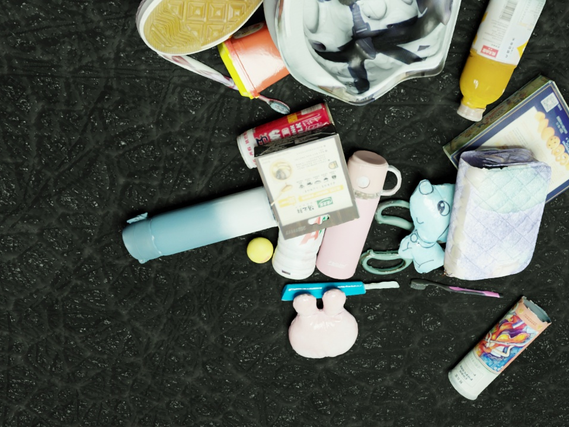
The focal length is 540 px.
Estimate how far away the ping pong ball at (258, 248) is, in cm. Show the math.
Opposite edges: (246, 250), (273, 250)
True span across the line of sight ≈ 4.3 cm
Apparent span = 273 - 246 = 27 px
Depth = focal length · true span / apparent span = 540 · 4.3 / 27 = 86.0 cm
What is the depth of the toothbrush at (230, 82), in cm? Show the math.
Opposite edges: (162, 54), (288, 112)
True span across the line of sight ≈ 18.5 cm
Apparent span = √((288 - 162)² + (112 - 54)²) = 139 px
Depth = focal length · true span / apparent span = 540 · 18.5 / 139 = 71.9 cm
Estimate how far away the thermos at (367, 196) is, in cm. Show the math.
Opposite edges: (376, 153), (335, 279)
True span across the line of sight ≈ 20.3 cm
Apparent span = √((376 - 335)² + (279 - 153)²) = 133 px
Depth = focal length · true span / apparent span = 540 · 20.3 / 133 = 82.4 cm
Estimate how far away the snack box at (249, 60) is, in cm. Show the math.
Opposite edges: (238, 31), (266, 88)
True span across the line of sight ≈ 8.0 cm
Apparent span = √((266 - 238)² + (88 - 31)²) = 64 px
Depth = focal length · true span / apparent span = 540 · 8.0 / 64 = 67.5 cm
